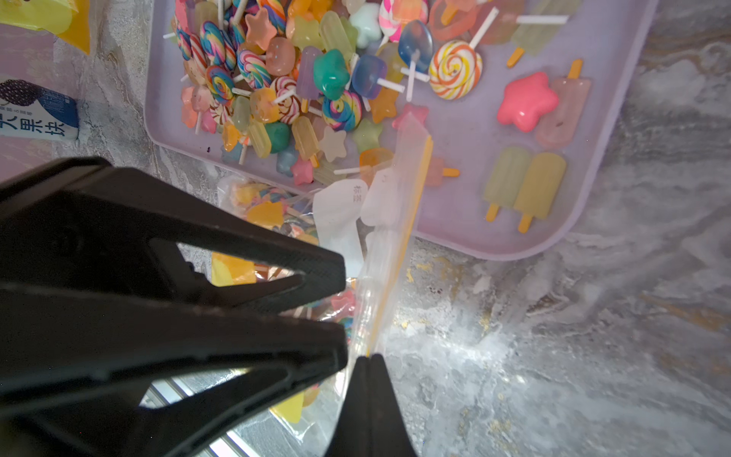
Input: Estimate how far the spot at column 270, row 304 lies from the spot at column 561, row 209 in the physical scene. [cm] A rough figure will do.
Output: 13
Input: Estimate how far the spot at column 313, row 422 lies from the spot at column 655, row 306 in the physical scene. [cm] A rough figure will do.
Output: 22
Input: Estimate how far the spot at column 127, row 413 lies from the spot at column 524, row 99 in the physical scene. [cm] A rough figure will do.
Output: 17
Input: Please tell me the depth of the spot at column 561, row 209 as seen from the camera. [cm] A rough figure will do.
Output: 12
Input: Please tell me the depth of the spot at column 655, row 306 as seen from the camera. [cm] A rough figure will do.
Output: 11
